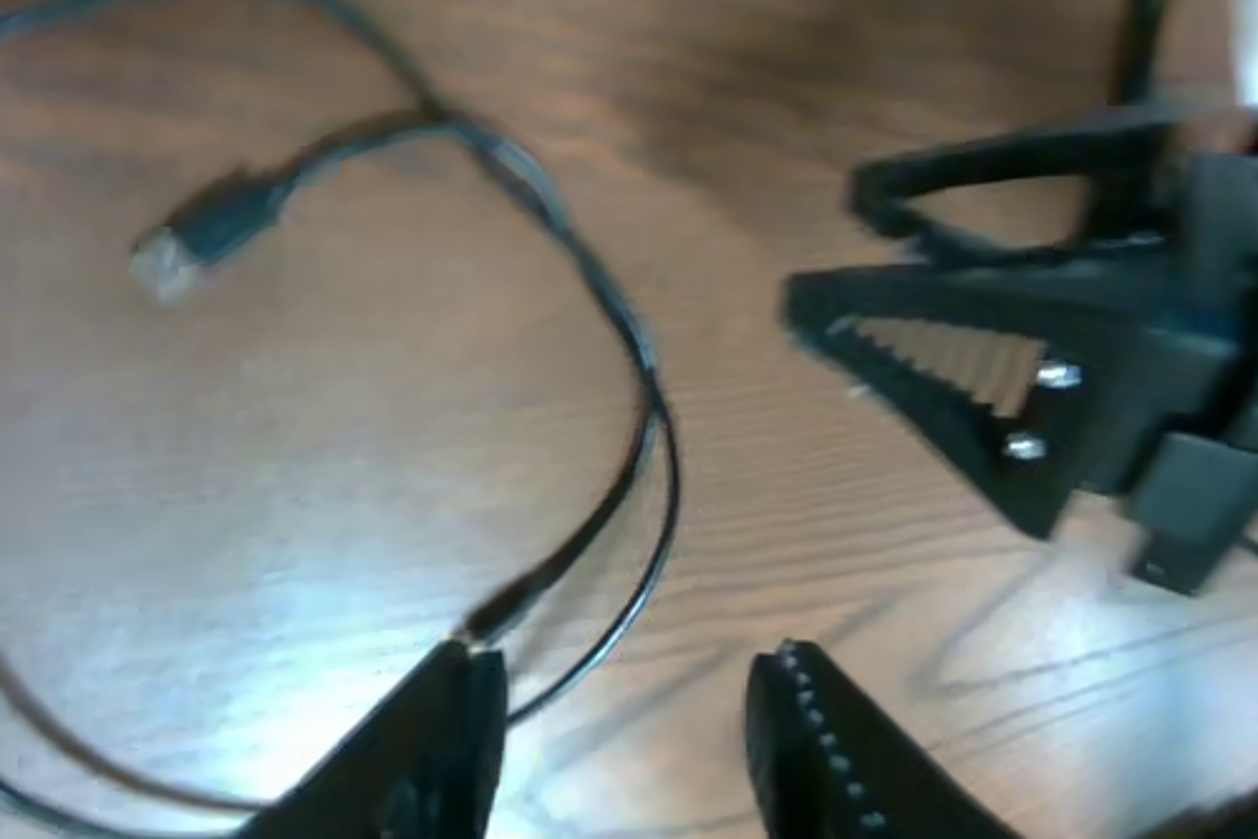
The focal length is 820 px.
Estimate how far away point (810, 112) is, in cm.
32.6
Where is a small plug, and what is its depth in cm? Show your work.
Pixel: (233, 210)
Edge pixels: (142, 282), (273, 179)
Size in the image = √((273 − 142)² + (282 − 179)²) = 167 px
Actual size ≈ 4.6 cm
Distance from the camera = focal length × actual size ÷ size in the image = 820 × 4.6 ÷ 167 = 22.6 cm
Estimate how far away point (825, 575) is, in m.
0.348
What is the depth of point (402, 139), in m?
0.256
